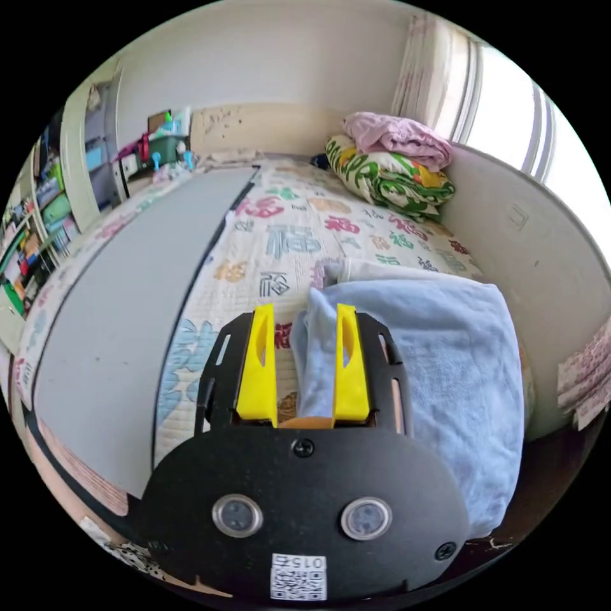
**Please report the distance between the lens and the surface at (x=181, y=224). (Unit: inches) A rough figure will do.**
Approximately 28 in

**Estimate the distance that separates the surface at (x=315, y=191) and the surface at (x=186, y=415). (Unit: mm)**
Approximately 1613 mm

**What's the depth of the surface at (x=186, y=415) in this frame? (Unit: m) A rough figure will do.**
Approximately 0.31 m

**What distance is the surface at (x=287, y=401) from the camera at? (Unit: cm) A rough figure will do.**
Approximately 37 cm

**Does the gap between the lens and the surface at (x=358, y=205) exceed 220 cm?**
No

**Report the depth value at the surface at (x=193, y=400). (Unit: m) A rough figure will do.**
Approximately 0.32 m

